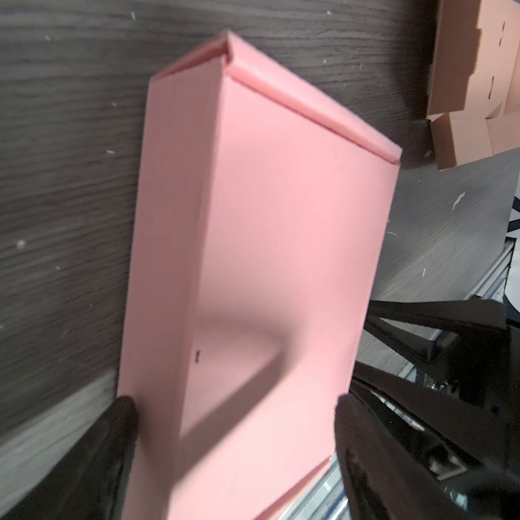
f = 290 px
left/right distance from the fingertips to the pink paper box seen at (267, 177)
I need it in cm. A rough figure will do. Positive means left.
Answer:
-1
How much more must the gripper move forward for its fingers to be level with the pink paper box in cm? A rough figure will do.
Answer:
2
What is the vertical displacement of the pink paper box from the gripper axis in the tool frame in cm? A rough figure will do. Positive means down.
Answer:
-7
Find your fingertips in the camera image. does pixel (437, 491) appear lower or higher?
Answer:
lower
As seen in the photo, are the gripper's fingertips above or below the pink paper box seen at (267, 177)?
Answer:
below
